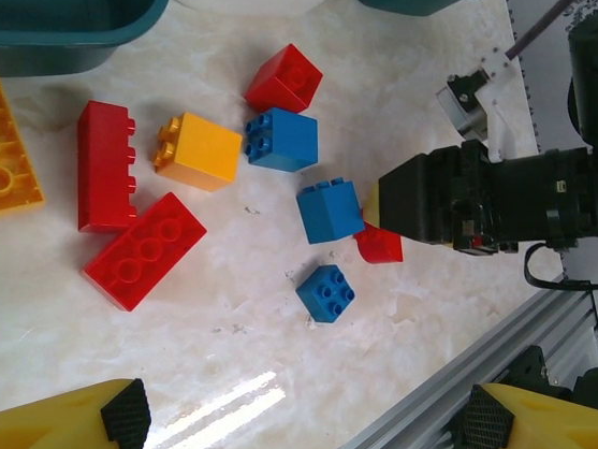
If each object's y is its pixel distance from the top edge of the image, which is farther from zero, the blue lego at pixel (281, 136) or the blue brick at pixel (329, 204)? the blue brick
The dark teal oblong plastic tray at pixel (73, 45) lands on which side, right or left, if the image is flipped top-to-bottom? left
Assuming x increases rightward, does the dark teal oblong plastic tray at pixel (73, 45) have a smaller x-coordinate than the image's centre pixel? yes
